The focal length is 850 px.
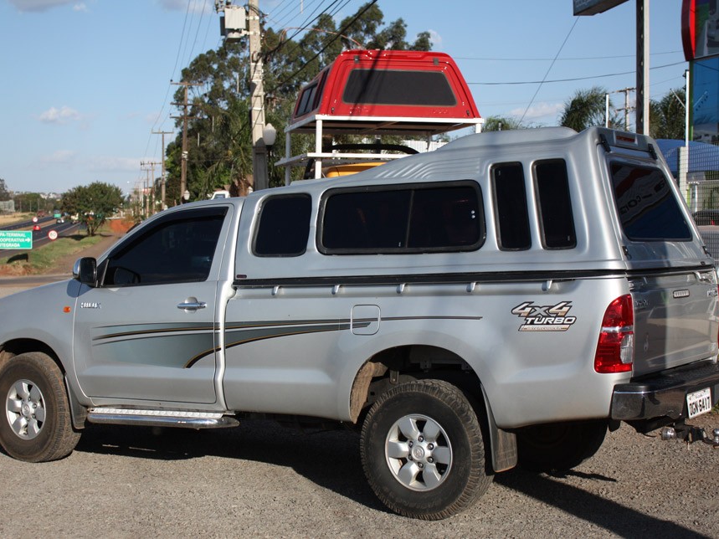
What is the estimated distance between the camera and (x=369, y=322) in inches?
218

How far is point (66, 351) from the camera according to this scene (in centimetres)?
679

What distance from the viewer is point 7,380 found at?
6996 mm

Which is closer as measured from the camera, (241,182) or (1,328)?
(1,328)

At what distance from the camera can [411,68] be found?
11036 millimetres

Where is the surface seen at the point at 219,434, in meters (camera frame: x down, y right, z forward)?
(1.56, -1.32, 8.03)

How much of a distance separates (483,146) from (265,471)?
3.05 m

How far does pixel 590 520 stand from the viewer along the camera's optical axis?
17.8ft

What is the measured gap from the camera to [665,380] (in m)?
5.07

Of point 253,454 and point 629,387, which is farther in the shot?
point 253,454

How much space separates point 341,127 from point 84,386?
581cm

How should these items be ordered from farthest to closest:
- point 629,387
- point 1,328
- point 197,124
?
point 197,124
point 1,328
point 629,387

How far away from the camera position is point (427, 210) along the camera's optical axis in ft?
18.3

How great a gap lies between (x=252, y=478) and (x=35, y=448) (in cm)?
184

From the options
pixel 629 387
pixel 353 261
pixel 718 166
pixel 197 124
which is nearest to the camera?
pixel 629 387

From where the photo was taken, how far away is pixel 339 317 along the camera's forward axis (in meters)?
5.65

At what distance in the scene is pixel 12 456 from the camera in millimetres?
6958

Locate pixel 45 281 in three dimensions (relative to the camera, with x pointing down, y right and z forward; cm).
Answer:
(47, -1212, 3268)

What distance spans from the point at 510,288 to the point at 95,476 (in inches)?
141

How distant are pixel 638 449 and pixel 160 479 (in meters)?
3.93

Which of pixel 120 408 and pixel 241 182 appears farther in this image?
pixel 241 182

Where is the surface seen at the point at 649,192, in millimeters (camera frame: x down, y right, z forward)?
(-511, 1909, 5679)

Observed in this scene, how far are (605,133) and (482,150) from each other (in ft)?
2.48
